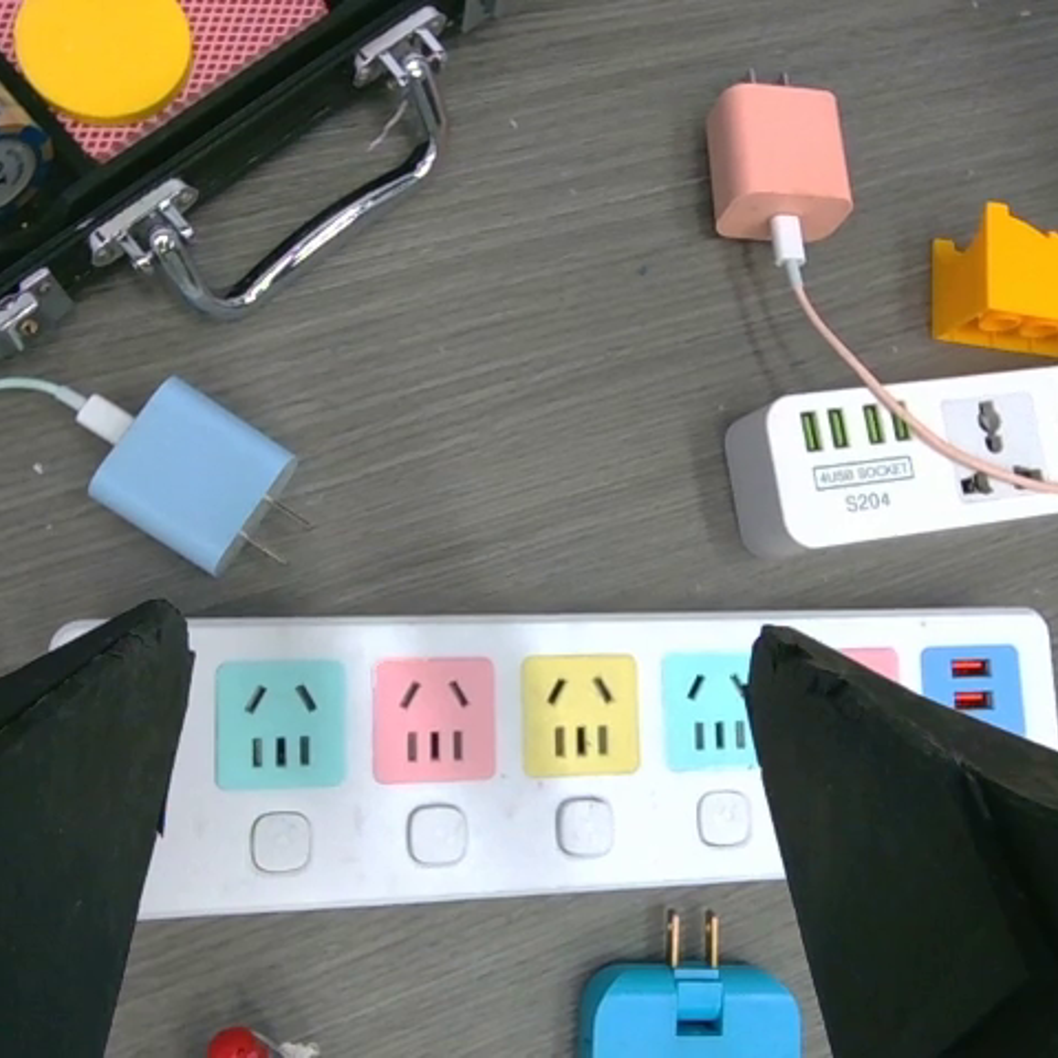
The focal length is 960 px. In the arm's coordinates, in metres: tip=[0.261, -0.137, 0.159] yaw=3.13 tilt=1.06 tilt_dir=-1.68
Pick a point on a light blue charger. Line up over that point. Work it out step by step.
Light blue charger: pixel (190, 474)
Going straight down, the gripper lands at: (406, 675)
Gap right in the image ≈ -0.061 m
Gap up in the image ≈ 0.055 m
Image right, in the arm's axes = (cos(yaw), sin(yaw)) = (cos(3.13), sin(3.13)) = (-1.000, 0.012)
Image up, in the arm's axes = (-sin(yaw), cos(yaw)) = (-0.012, -1.000)
Move = gap right × image right + gap up × image up = -0.061 × (-1.000, 0.012) + 0.055 × (-0.012, -1.000) = (0.060, -0.056) m
Goal = tip + move = (0.261, -0.137) + (0.060, -0.056) = (0.321, -0.193) m
Distance to move = √(0.060² + (-0.056)²) = 0.082 m
Already lined up (within 0.02 m)? 0.082 ≥ 0.02, so no
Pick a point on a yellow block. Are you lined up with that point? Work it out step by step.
Yellow block: pixel (1028, 287)
Going straight down, the gripper lands at: (406, 675)
Gap right in the image ≈ 0.205 m
Gap up in the image ≈ 0.127 m
Image right, in the arm's axes = (cos(yaw), sin(yaw)) = (cos(3.13), sin(3.13)) = (-1.000, 0.012)
Image up, in the arm's axes = (-sin(yaw), cos(yaw)) = (-0.012, -1.000)
Move = gap right × image right + gap up × image up = 0.205 × (-1.000, 0.012) + 0.127 × (-0.012, -1.000) = (-0.207, -0.125) m
Goal = tip + move = (0.261, -0.137) + (-0.207, -0.125) = (0.054, -0.262) m
Distance to move = √((-0.207)² + (-0.125)²) = 0.242 m
Lined up (within 0.02 m)? 0.242 ≥ 0.02, so no
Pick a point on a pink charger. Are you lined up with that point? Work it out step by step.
Pink charger: pixel (774, 159)
Going straight down, the gripper lands at: (406, 675)
Gap right in the image ≈ 0.117 m
Gap up in the image ≈ 0.165 m
Image right, in the arm's axes = (cos(yaw), sin(yaw)) = (cos(3.13), sin(3.13)) = (-1.000, 0.012)
Image up, in the arm's axes = (-sin(yaw), cos(yaw)) = (-0.012, -1.000)
Move = gap right × image right + gap up × image up = 0.117 × (-1.000, 0.012) + 0.165 × (-0.012, -1.000) = (-0.119, -0.164) m
Goal = tip + move = (0.261, -0.137) + (-0.119, -0.164) = (0.142, -0.301) m
Distance to move = √((-0.119)² + (-0.164)²) = 0.203 m
Lined up (within 0.02 m)? 0.203 ≥ 0.02, so no
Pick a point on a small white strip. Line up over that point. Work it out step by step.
Small white strip: pixel (977, 452)
Going straight down, the gripper lands at: (406, 675)
Gap right in the image ≈ 0.182 m
Gap up in the image ≈ 0.071 m
Image right, in the arm's axes = (cos(yaw), sin(yaw)) = (cos(3.13), sin(3.13)) = (-1.000, 0.012)
Image up, in the arm's axes = (-sin(yaw), cos(yaw)) = (-0.012, -1.000)
Move = gap right × image right + gap up × image up = 0.182 × (-1.000, 0.012) + 0.071 × (-0.012, -1.000) = (-0.183, -0.069) m
Goal = tip + move = (0.261, -0.137) + (-0.183, -0.069) = (0.078, -0.206) m
Distance to move = √((-0.183)² + (-0.069)²) = 0.196 m
Already lined up (within 0.02 m)? 0.196 ≥ 0.02, so no
